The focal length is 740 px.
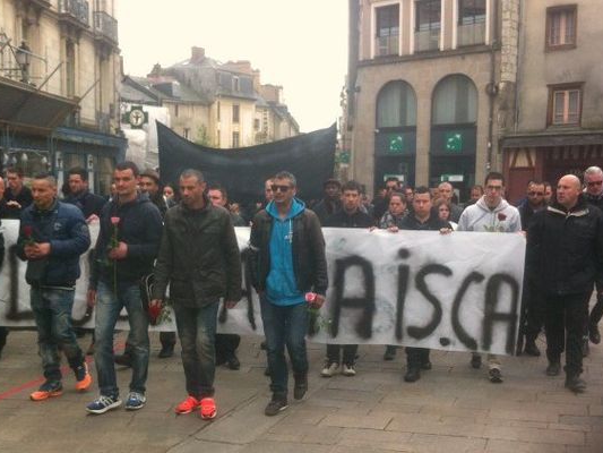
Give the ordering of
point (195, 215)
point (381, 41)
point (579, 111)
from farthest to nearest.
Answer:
point (381, 41), point (579, 111), point (195, 215)

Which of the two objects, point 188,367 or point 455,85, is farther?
point 455,85

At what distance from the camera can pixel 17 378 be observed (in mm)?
6601

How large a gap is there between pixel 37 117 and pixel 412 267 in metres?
13.4

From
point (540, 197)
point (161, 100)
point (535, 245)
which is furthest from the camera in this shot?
point (161, 100)

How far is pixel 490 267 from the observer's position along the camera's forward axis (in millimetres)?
6609

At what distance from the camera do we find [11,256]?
24.7ft

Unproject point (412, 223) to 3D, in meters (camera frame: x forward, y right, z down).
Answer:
(6.97, 1.04, -0.03)

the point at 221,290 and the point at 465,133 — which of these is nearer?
the point at 221,290

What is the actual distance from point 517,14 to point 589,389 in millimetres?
24289

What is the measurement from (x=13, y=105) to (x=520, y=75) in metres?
19.2

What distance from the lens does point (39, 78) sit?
22.3 m

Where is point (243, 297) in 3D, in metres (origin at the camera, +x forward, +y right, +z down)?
(7.19, -0.56, 0.69)

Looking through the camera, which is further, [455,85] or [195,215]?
[455,85]

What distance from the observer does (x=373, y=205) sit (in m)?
11.8

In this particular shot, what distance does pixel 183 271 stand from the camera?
5380mm

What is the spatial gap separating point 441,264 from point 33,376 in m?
3.83

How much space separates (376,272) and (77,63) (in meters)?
22.5

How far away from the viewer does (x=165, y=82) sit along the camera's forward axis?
3064 inches

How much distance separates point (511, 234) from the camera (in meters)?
6.54

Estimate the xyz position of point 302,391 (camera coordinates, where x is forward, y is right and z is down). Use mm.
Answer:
(5888, 9, 1305)

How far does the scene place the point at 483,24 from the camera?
2930 cm

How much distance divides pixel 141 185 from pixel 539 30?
2380cm
